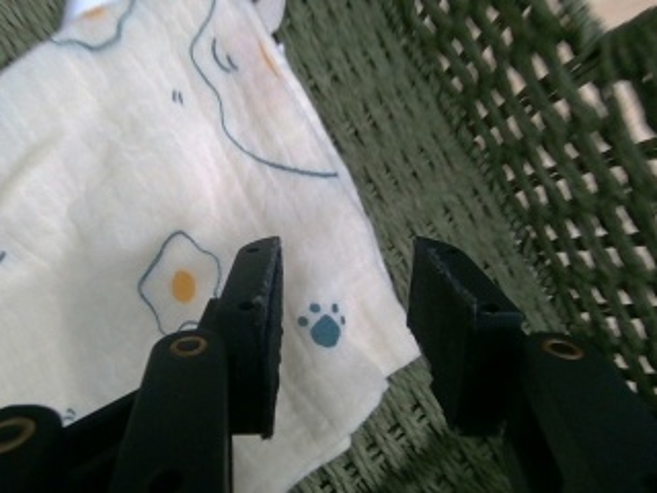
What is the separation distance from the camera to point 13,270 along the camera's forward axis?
0.425 ft

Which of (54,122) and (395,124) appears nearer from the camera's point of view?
(54,122)

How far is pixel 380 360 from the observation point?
0.170 meters

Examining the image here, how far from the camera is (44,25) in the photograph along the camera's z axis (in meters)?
0.142

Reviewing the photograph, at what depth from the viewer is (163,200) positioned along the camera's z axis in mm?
139

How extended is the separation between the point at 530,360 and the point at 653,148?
0.092 meters

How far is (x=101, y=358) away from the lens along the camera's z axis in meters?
0.135

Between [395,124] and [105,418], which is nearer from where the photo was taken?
[105,418]

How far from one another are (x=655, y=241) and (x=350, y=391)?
11.0 centimetres

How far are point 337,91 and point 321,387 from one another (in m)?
0.111

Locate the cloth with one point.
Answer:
[109, 206]

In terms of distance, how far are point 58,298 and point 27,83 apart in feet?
0.217

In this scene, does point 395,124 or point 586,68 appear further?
point 395,124

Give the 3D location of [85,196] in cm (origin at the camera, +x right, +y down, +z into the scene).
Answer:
(-7.5, -1.5, 13.3)

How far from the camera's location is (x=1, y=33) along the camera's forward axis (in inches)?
5.44

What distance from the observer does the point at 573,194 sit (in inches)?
6.13

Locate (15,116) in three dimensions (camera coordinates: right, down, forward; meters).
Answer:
(-0.095, -0.040, 0.130)

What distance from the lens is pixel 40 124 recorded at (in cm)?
13.1
